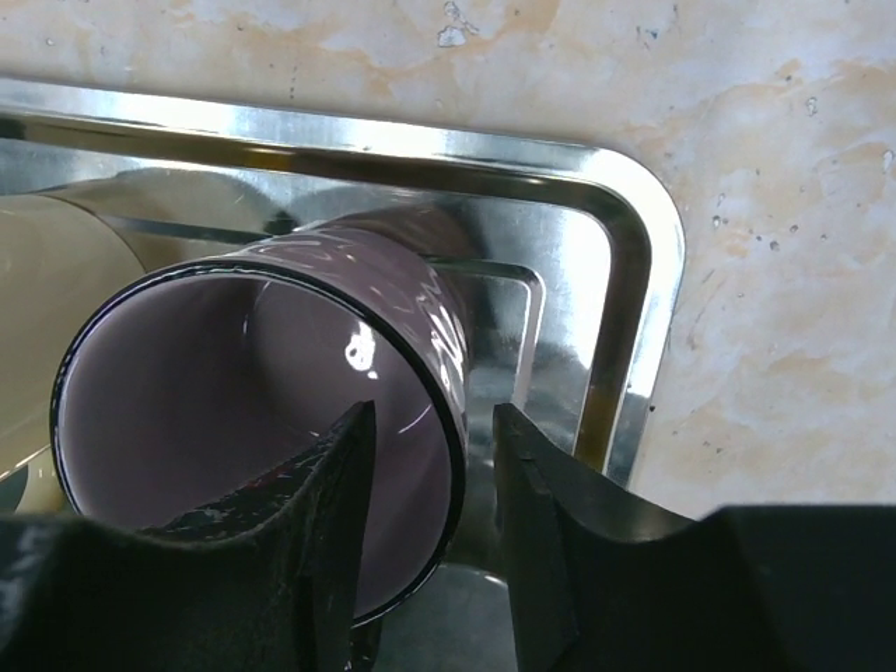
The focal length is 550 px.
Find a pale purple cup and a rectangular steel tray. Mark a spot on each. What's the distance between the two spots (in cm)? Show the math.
Pale purple cup: pixel (210, 371), depth ≈ 16.9 cm
Rectangular steel tray: pixel (577, 227), depth ≈ 17.7 cm
Gap in the image plane ≈ 12.4 cm
Depth gap = 17.7 - 16.9 = 0.8 cm
Straight-line distance = √(gap in the image plane² + depth gap²) = √(12.4² + 0.8²) = 12.4 cm
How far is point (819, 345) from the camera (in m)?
0.186
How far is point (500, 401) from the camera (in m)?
0.199
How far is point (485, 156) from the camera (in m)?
0.165
